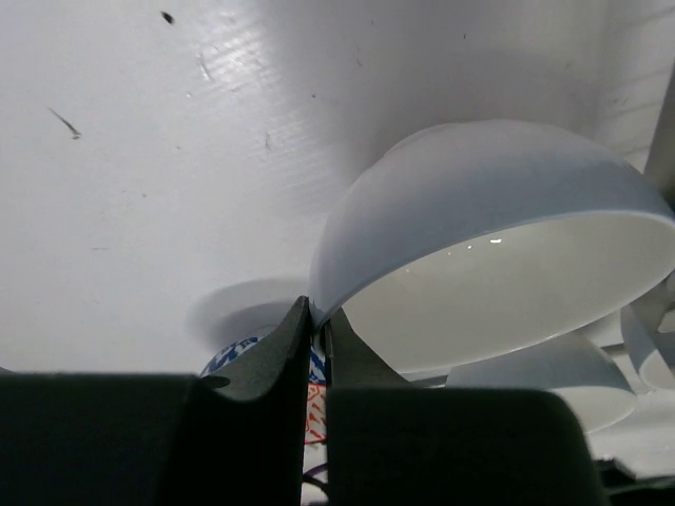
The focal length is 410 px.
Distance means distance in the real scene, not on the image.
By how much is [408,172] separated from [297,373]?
60 millimetres

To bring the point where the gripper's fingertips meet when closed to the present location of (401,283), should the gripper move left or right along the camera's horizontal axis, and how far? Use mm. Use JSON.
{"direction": "right", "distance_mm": 35}

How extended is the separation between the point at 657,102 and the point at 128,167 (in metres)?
0.223

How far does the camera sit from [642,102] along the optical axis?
16.5cm

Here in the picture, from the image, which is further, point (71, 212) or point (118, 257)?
point (118, 257)

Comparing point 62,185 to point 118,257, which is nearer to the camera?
point 62,185

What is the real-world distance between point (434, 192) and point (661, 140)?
138 millimetres

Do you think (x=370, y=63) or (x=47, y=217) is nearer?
(x=370, y=63)

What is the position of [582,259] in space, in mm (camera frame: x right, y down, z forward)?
(96, 2, 160)

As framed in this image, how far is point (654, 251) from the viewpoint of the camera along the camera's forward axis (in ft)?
0.425

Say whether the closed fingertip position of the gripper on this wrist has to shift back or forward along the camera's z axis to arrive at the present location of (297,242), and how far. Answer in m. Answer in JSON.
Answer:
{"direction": "forward", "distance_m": 0.073}

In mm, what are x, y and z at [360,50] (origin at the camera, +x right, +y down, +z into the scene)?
(9, -73, 145)

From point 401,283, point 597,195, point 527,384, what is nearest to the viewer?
point 597,195

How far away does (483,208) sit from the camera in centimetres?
9.5

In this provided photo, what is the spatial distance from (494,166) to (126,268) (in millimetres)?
210

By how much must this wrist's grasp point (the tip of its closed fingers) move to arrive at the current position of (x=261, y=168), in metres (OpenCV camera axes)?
(-0.027, -0.057, 0.034)

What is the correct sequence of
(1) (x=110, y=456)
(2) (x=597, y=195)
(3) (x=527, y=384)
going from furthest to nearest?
(3) (x=527, y=384) → (2) (x=597, y=195) → (1) (x=110, y=456)

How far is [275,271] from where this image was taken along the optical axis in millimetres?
241

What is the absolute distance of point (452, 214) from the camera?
0.096 meters

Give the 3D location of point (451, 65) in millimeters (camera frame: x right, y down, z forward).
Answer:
(43, -70, 150)

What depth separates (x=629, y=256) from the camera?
5.57 inches

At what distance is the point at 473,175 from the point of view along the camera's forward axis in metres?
0.100

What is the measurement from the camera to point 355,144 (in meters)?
0.176

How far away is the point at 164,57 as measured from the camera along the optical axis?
0.474ft

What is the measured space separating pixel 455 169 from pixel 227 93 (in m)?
0.097

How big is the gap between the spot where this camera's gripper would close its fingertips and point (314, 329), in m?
0.034

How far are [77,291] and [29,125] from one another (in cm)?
11.9
